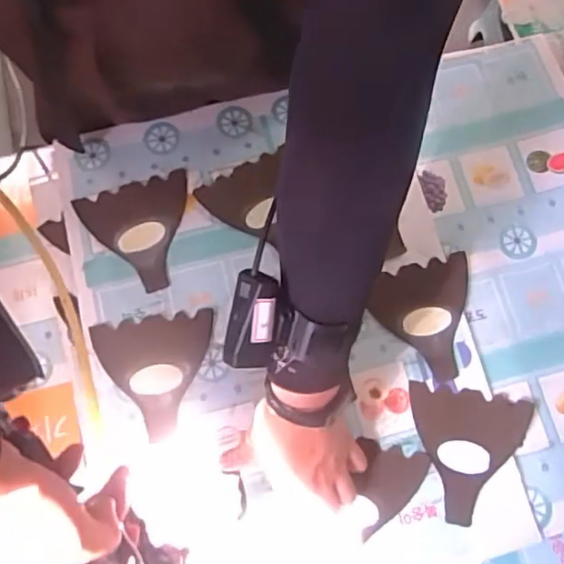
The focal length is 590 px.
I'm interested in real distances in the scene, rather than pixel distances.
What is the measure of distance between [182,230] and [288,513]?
30.7 centimetres

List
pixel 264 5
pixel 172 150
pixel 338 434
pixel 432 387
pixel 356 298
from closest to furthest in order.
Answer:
pixel 356 298, pixel 264 5, pixel 338 434, pixel 432 387, pixel 172 150

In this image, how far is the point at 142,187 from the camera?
25.53 inches

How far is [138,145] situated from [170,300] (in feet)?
0.602

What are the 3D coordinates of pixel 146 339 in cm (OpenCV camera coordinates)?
(-13.7, 5.7, 61.5)

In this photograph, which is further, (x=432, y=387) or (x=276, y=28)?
(x=432, y=387)

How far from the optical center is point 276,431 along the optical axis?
0.502 metres

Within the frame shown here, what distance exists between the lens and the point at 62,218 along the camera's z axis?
64.3 centimetres

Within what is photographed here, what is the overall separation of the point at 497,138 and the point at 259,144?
11.18 inches

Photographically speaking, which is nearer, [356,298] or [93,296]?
[356,298]

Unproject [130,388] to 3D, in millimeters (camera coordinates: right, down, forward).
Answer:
(-149, 104, 600)

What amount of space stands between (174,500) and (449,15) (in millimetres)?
480

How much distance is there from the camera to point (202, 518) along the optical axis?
56.9 cm

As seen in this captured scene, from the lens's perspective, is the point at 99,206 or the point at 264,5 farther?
the point at 99,206

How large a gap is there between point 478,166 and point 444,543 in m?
0.406

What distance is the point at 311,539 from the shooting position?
22.32 inches

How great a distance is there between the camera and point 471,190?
0.660 meters

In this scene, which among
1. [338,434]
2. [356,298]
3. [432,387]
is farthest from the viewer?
[432,387]

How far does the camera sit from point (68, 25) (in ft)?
1.442

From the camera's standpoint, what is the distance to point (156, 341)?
2.017 feet

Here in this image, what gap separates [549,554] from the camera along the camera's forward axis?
56.1 centimetres

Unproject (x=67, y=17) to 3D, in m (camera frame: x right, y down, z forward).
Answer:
(-0.158, -0.197, 0.433)
